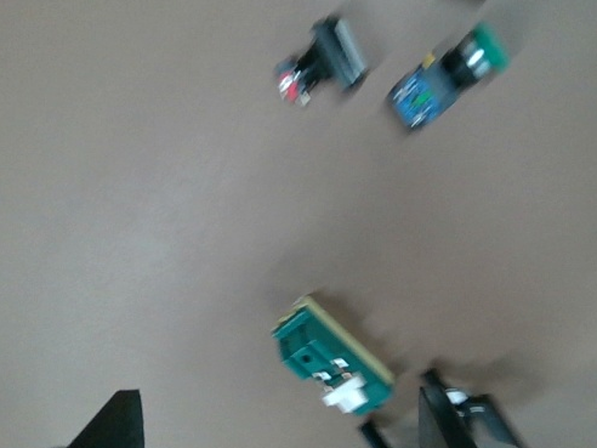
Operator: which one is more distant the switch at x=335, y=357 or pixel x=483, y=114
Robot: the switch at x=335, y=357
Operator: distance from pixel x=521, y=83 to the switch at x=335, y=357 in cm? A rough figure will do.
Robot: approx. 27 cm
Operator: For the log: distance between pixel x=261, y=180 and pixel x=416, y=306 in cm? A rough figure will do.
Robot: approx. 18 cm
